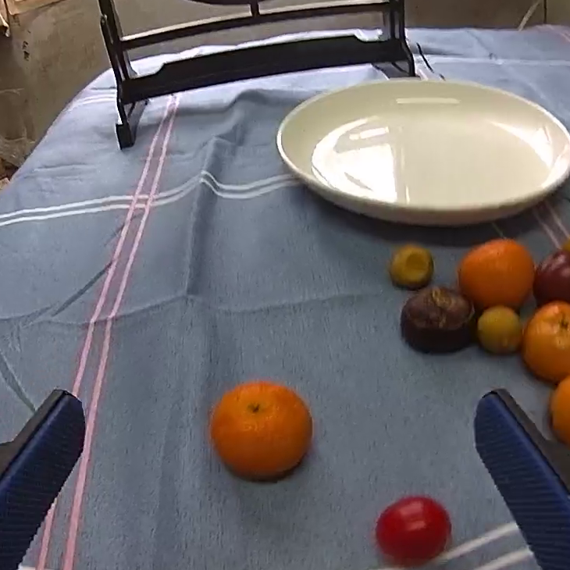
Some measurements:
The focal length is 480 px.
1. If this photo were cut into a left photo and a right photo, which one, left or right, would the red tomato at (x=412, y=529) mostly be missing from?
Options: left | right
left
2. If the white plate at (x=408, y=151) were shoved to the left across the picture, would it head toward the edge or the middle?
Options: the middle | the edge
the middle
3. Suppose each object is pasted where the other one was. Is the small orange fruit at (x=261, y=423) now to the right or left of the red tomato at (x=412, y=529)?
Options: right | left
right
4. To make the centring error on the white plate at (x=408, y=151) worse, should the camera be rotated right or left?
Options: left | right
left
